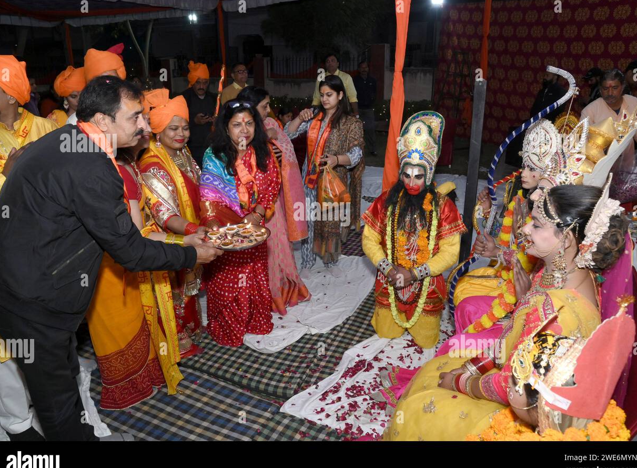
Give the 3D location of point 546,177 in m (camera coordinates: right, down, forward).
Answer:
(1.48, -0.37, 3.04)

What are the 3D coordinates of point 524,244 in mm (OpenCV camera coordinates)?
(1101, 53, 2498)

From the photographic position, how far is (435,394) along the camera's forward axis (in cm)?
244

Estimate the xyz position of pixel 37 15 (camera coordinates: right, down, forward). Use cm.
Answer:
(-560, -434, 940)

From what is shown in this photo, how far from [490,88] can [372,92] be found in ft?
11.7

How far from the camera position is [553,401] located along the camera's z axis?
63.2 inches

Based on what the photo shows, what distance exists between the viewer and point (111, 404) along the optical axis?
3234 millimetres

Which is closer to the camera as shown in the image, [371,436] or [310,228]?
[371,436]

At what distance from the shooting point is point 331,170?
5.03m

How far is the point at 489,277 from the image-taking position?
11.9 feet

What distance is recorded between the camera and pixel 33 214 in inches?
87.0

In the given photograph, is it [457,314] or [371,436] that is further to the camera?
[457,314]

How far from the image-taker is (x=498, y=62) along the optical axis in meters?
11.7

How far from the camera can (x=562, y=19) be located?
1027 centimetres

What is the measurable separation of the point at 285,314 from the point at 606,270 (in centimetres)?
291

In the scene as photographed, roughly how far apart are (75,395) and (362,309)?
8.86 ft

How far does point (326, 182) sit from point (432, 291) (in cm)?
180

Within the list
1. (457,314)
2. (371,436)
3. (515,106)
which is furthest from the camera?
(515,106)

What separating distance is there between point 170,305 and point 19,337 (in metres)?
1.19

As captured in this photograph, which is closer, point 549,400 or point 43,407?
point 549,400

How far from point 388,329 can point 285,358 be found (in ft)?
3.00

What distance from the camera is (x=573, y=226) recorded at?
212cm

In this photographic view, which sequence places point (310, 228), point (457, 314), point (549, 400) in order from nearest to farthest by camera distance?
point (549, 400) < point (457, 314) < point (310, 228)
